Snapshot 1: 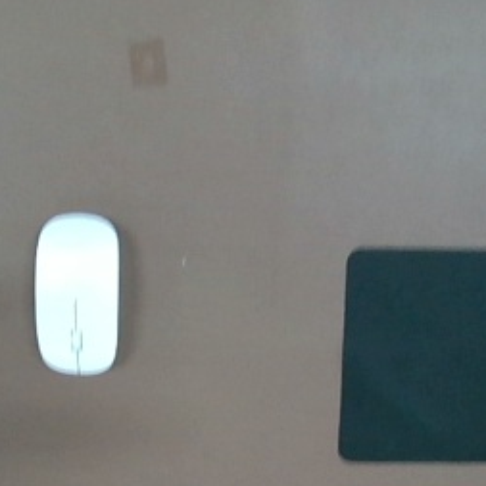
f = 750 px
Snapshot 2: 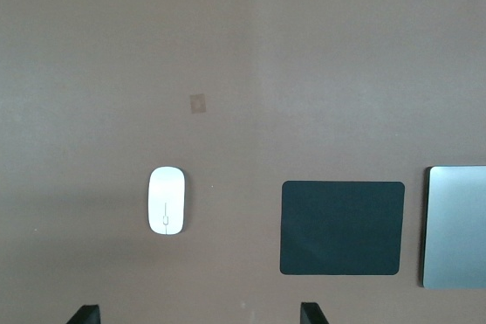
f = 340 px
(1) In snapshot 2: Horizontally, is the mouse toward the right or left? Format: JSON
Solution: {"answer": "left"}
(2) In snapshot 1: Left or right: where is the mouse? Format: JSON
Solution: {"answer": "left"}
